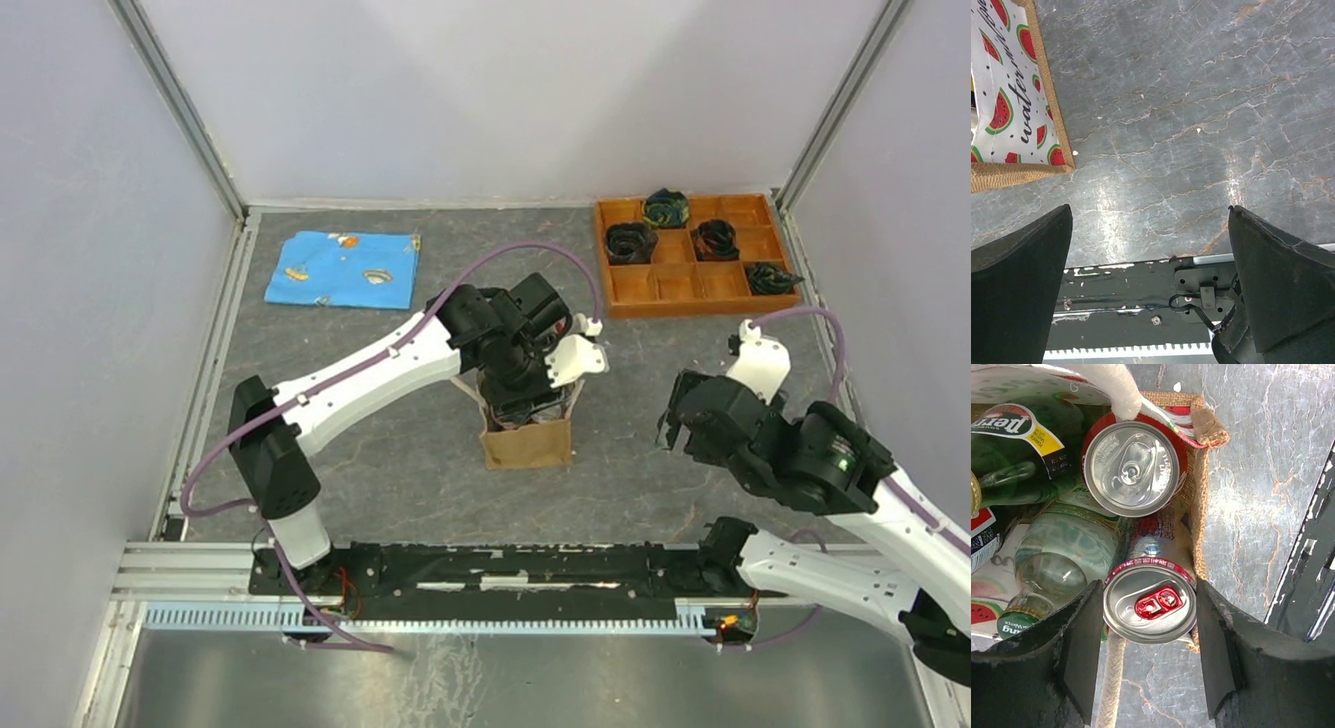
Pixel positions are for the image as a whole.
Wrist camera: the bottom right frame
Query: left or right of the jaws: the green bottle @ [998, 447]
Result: Left.
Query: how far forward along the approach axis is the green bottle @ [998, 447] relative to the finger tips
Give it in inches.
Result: About 1.6 inches.
